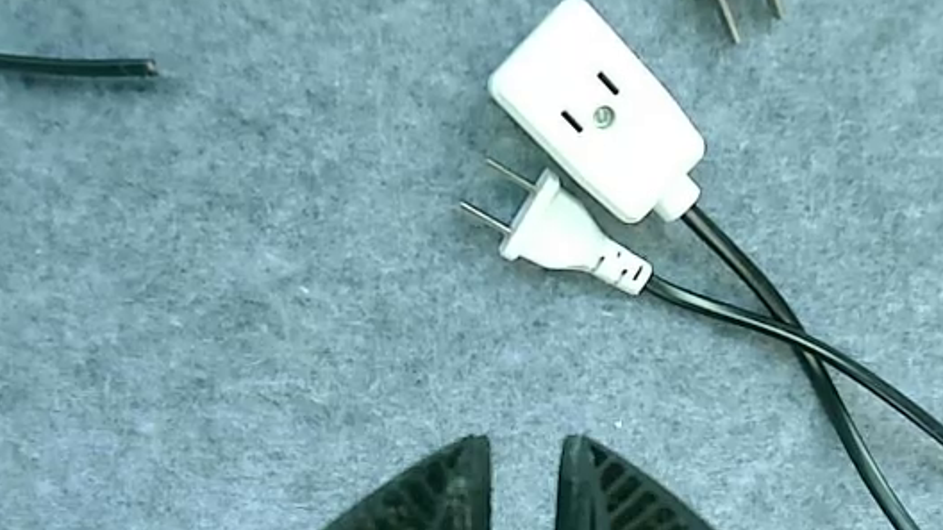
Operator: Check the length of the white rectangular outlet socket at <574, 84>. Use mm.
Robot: 56 millimeters.
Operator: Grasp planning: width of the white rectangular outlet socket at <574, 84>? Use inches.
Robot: 1.2 inches.
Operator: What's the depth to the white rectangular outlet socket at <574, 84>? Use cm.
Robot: 18.6 centimeters.
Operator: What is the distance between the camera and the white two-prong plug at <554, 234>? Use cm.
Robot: 20.3 centimeters.
